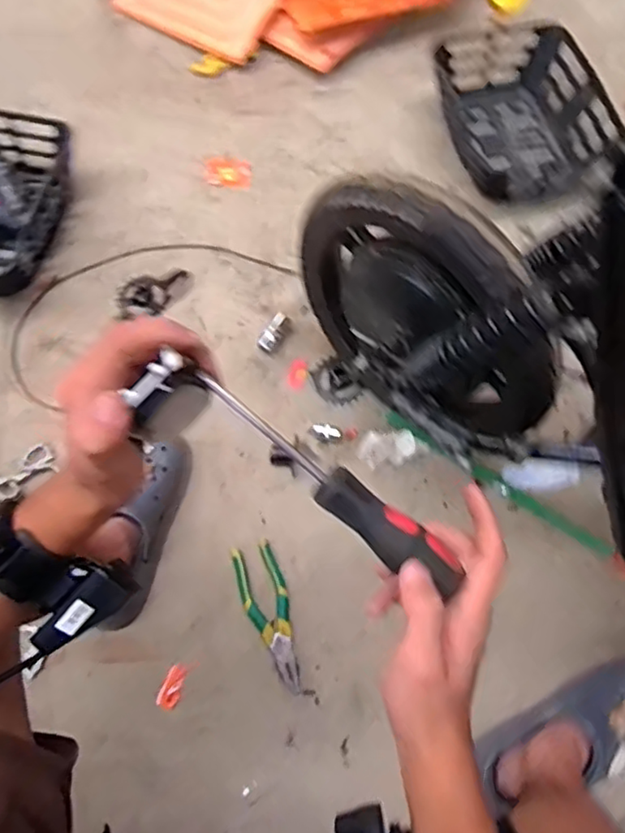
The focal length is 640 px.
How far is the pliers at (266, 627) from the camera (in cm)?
86.6
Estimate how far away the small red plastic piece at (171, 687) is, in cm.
83.5
